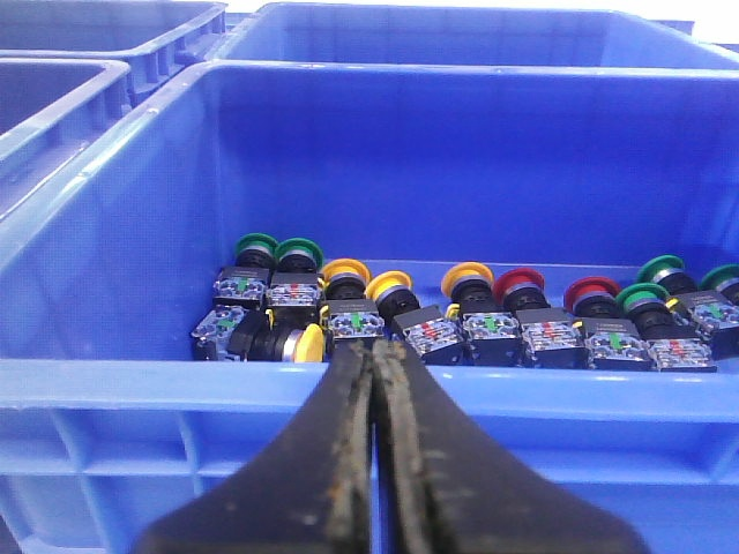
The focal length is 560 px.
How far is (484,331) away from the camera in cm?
37.0

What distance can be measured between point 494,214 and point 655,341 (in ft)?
0.498

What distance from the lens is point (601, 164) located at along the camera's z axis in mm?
434

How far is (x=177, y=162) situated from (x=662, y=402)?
281 mm

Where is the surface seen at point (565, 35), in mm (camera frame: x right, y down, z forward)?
(236, -262, 690)

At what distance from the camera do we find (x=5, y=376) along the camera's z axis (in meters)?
0.133

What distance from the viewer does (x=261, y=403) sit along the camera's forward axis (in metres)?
0.130

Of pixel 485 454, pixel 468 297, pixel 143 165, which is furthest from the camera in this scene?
pixel 468 297

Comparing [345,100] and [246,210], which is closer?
[345,100]

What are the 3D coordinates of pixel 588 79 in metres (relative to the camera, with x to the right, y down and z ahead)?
(0.154, -0.122, 0.403)

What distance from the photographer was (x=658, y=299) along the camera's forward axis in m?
0.391

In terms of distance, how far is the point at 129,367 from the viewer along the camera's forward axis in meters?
0.138

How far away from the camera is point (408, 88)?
0.406 m

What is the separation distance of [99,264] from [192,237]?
4.71 inches

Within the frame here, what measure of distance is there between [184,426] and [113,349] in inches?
5.30

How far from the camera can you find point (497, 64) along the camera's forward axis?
0.706 m

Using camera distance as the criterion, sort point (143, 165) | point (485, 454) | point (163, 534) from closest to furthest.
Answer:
point (163, 534) → point (485, 454) → point (143, 165)

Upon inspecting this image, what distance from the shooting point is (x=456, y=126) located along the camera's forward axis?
419 mm

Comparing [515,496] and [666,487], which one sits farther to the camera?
[666,487]

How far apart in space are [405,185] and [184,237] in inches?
6.98

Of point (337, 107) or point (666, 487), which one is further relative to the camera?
point (337, 107)

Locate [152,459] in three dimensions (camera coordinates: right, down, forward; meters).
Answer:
(-0.055, 0.053, 0.146)

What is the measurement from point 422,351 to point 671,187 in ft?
0.817
